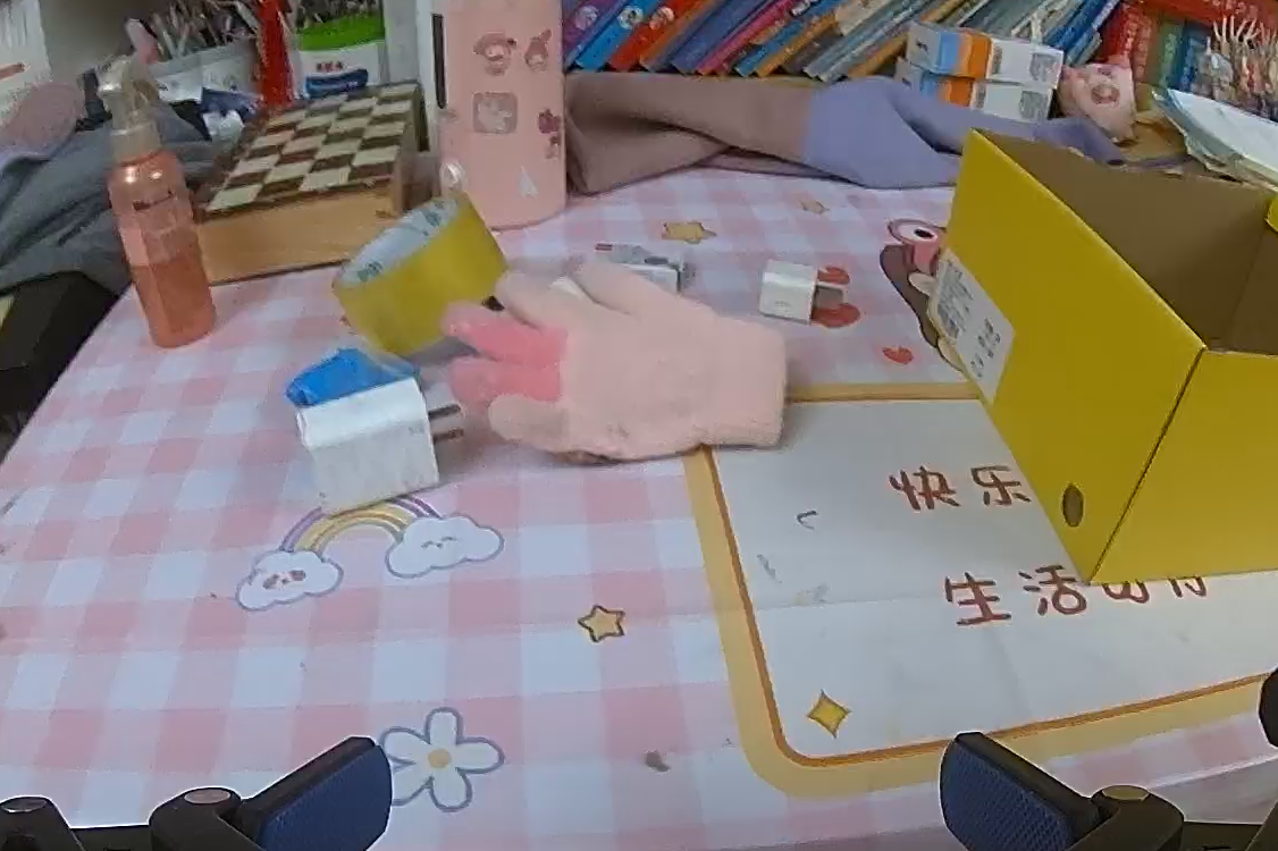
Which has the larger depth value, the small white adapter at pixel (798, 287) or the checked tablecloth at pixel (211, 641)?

the small white adapter

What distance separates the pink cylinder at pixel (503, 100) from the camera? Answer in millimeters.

457 millimeters

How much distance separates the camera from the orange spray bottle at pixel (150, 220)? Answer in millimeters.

361 millimeters

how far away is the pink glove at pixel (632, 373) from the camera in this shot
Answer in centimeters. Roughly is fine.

35 centimeters

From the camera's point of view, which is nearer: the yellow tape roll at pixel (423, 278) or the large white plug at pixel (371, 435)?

the large white plug

